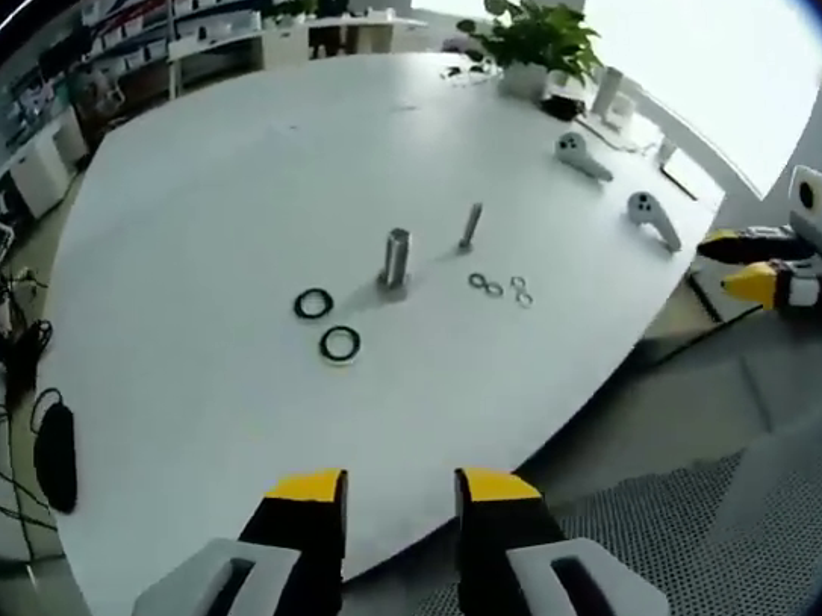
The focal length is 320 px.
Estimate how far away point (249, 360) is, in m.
0.253
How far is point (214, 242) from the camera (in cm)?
31.8
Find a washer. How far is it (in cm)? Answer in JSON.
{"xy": [330, 356], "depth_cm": 26.0}
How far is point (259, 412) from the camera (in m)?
0.233
